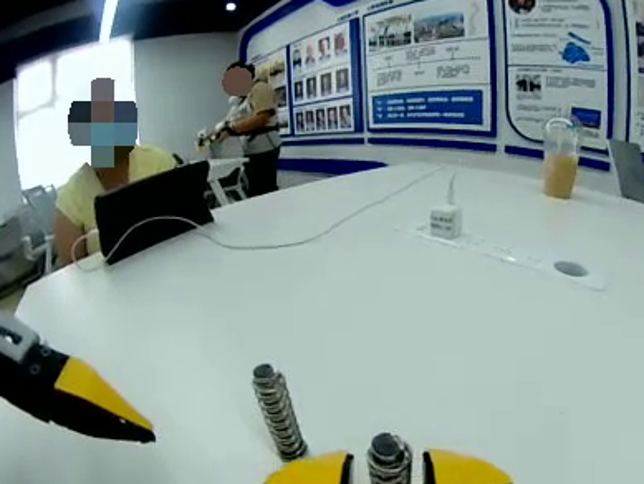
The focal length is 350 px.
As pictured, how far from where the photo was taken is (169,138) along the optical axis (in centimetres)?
430.8

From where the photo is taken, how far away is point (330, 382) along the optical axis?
213 mm

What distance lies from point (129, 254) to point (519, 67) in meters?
2.177

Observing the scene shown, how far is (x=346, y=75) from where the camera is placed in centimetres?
290.7

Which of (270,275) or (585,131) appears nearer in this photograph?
(270,275)

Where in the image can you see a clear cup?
(563, 158)

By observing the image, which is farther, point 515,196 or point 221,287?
point 515,196

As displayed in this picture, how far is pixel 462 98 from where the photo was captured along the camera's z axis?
209.9 centimetres

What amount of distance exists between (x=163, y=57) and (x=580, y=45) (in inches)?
181.83

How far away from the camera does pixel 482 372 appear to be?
0.197m

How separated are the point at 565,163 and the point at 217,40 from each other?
5034 millimetres

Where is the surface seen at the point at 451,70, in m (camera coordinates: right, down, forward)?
(0.822, -1.220, 2.091)

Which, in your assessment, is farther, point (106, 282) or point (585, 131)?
point (585, 131)

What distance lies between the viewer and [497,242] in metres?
0.405

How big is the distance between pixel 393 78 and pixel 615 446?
2.812 m

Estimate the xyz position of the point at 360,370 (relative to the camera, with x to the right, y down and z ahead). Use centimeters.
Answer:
(2.4, 8.5, 21.9)

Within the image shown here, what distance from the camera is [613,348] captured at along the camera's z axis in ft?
0.604

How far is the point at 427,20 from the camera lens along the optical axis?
209.1cm
